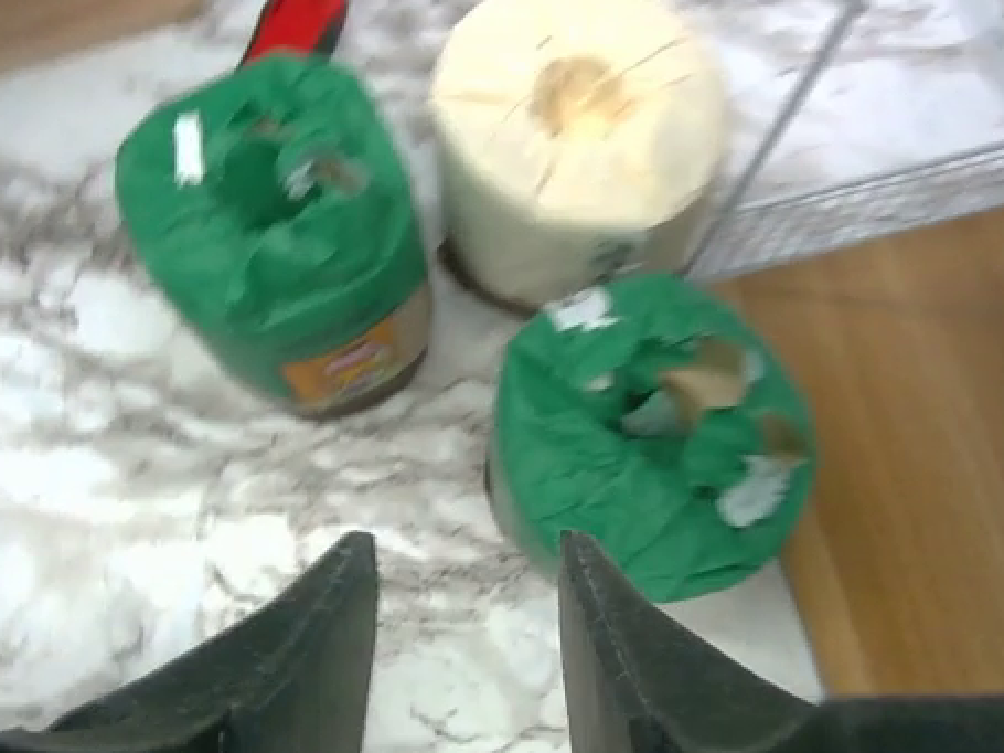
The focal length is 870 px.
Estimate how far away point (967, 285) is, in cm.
41.9
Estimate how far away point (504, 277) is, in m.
0.377
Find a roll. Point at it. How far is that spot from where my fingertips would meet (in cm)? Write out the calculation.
Where the fingertips would meet: at (469, 552), depth: about 14.9 cm
Roll: at (579, 102), depth: about 34.1 cm
Ahead = object depth - fingertip depth = 34.1 - 14.9 = 19.2 cm
Right of the fingertips: about 3.5 cm
Down from the fingertips: about -15.2 cm
Distance = sqrt(ahead^2 + right^2 + down^2) = sqrt(19.2^2 + 3.5^2 + (-15.2)^2) = 24.7 cm
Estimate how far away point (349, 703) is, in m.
0.125
